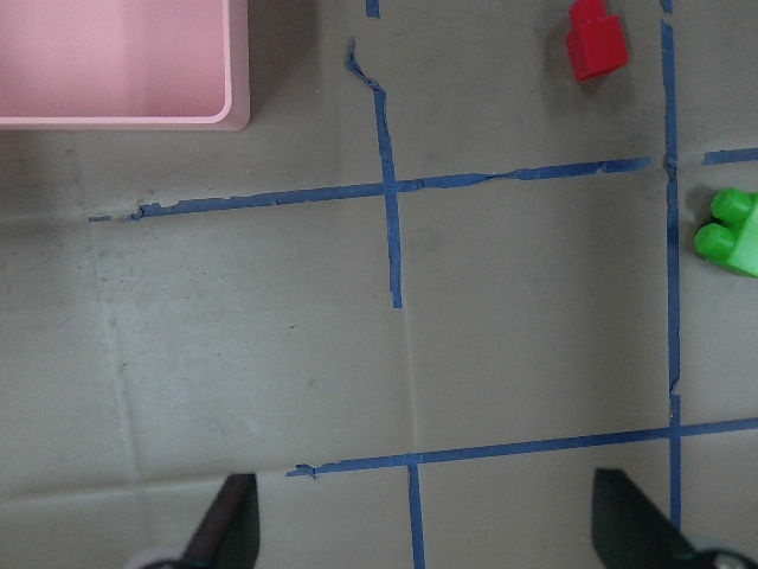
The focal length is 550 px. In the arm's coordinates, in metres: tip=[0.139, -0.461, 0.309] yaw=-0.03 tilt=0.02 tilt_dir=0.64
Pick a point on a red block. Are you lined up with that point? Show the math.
Red block: pixel (596, 40)
Where the gripper would land: (390, 323)
Gap right in the picture ≈ 0.159 m
Gap up in the picture ≈ 0.220 m
Picture right, in the arm's axes = (cos(yaw), sin(yaw)) = (cos(-0.03), sin(-0.03)) = (1.000, -0.030)
Picture up, in the arm's axes = (-sin(yaw), cos(yaw)) = (0.030, 1.000)
Move = gap right × picture right + gap up × picture up = 0.159 × (1.000, -0.030) + 0.220 × (0.030, 1.000) = (0.166, 0.215) m
New position = tip + move = (0.139, -0.461) + (0.166, 0.215) = (0.305, -0.246) m
Length of the move = √(0.166² + 0.215²) = 0.272 m
Lined up (within 0.02 m)? 0.272 ≥ 0.02, so no
